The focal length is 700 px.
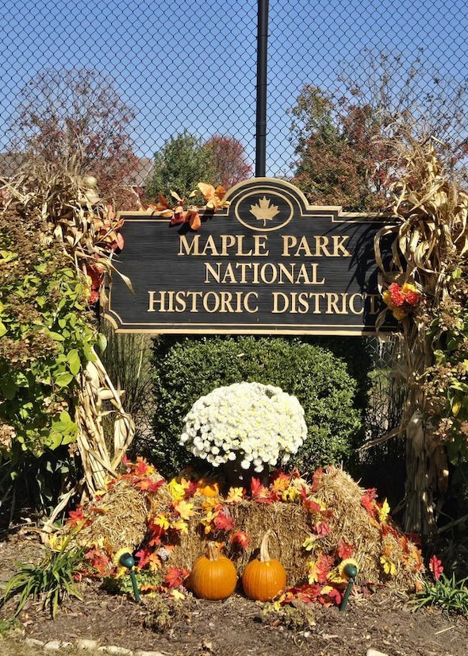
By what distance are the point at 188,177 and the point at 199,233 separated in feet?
29.6

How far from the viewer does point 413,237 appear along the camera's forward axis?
373 cm

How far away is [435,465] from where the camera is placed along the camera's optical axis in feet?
12.3

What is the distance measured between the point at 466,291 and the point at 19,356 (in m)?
2.15

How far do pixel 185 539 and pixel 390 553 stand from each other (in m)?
1.00

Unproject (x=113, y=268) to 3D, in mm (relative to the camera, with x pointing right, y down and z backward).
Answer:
(-689, -343, -4022)

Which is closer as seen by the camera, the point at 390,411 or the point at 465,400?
the point at 465,400

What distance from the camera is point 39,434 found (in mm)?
3395

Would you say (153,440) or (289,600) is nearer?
(289,600)

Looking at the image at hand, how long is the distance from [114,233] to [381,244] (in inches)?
61.2

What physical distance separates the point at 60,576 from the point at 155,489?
0.60 m

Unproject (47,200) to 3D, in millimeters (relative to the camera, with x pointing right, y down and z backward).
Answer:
(-1042, -710, -3916)

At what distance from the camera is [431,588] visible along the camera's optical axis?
3.31 m

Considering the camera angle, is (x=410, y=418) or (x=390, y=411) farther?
(x=390, y=411)

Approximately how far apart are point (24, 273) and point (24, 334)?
430 mm

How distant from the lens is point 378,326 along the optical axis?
3.96 m

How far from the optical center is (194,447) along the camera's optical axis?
3603 millimetres

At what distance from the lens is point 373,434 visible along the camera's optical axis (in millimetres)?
4613

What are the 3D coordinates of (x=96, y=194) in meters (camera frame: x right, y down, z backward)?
(-0.79, -0.77, -4.04)

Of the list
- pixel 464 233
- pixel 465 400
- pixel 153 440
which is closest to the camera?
pixel 465 400

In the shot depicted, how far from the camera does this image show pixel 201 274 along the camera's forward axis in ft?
13.5

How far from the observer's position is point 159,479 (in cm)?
381

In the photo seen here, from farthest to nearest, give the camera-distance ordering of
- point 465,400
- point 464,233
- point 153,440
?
point 153,440 → point 464,233 → point 465,400
